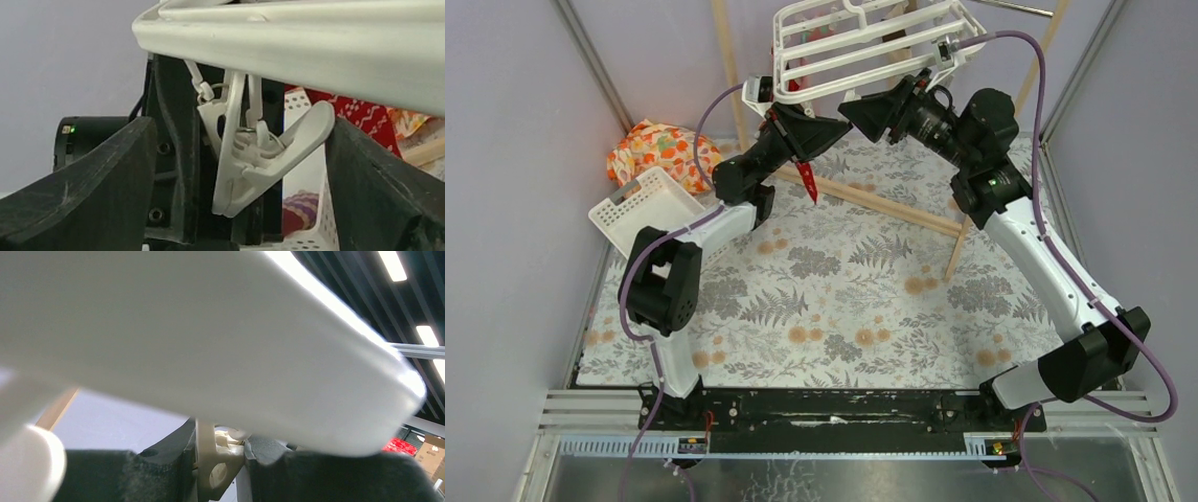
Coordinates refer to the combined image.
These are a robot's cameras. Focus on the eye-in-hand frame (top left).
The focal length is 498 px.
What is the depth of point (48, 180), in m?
0.096
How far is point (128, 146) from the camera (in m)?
0.116
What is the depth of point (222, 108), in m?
0.212
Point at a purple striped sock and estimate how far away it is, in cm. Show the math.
Pixel: (303, 206)
Edges: (300, 191), (300, 230)
Size in pixels = 230 - 191 = 39 px
True size ~ 4.9 cm
Distance from the camera = focal length * true size / size in pixels = 498 * 4.9 / 39 = 62.6 cm
